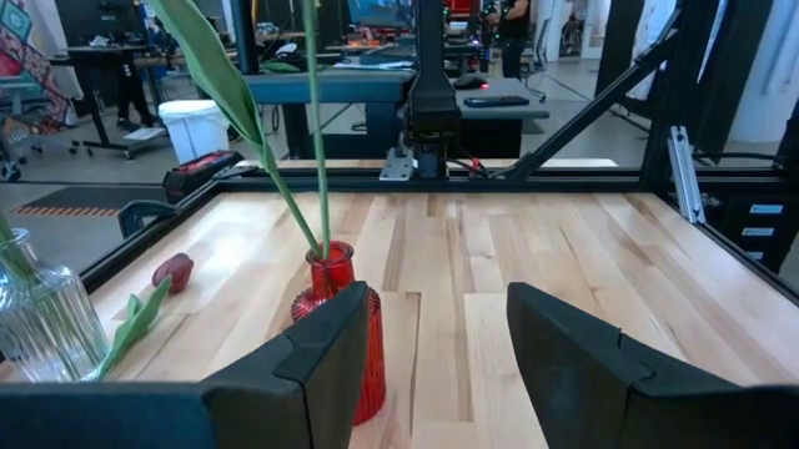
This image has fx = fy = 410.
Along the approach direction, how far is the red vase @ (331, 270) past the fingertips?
12.6 cm
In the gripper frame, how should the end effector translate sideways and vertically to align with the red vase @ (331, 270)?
5.4 cm to the left, 5.3 cm down
